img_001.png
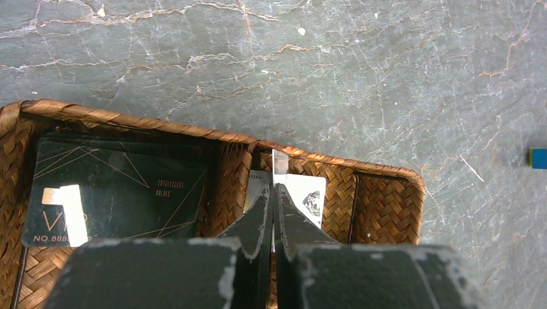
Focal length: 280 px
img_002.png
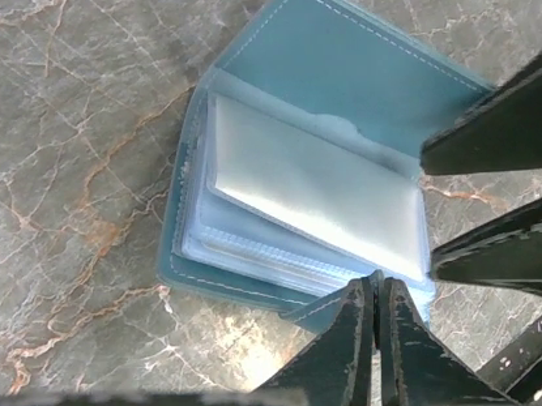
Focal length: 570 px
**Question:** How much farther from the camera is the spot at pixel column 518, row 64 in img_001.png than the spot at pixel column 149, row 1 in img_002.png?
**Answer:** 0.211 m.

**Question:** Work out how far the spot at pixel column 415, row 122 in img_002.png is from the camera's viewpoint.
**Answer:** 0.202 m.

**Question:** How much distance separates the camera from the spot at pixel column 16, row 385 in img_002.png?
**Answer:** 0.193 m.

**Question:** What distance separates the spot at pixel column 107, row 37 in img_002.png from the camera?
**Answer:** 0.213 m.

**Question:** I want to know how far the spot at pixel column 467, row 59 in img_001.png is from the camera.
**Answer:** 0.370 m.

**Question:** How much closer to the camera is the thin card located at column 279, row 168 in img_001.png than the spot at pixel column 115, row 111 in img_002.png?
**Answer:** 0.049 m.

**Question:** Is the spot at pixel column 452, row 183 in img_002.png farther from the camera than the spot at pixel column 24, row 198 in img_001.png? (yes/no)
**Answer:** Yes.

